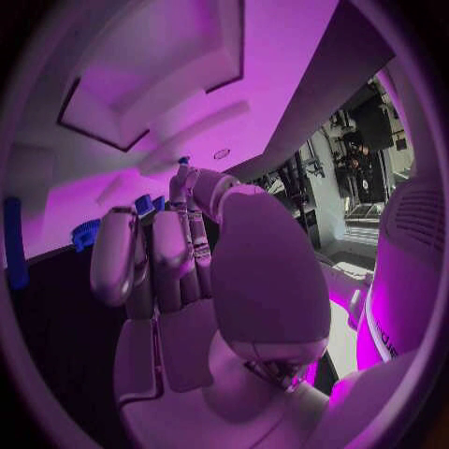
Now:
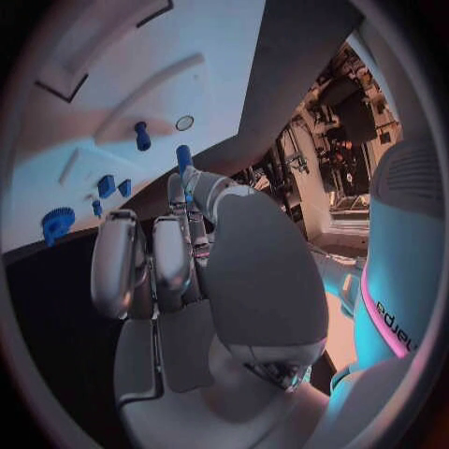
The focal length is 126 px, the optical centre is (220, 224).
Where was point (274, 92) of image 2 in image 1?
[301, 121]
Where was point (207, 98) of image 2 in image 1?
[245, 134]
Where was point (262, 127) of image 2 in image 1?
[285, 146]
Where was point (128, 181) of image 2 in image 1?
[162, 198]
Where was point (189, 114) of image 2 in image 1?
[227, 147]
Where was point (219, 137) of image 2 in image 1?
[246, 158]
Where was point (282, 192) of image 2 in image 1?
[299, 200]
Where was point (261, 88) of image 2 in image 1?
[291, 120]
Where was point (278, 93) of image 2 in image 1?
[304, 121]
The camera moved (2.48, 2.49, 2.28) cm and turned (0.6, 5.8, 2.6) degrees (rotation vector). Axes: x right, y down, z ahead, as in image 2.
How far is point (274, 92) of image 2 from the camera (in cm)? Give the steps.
Match in image 1: (301, 121)
Lens distortion: too large to triangulate
Depth: about 13.8 cm
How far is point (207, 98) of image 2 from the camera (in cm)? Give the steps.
Match in image 1: (245, 134)
Lens distortion: too large to triangulate
Depth: about 10.7 cm
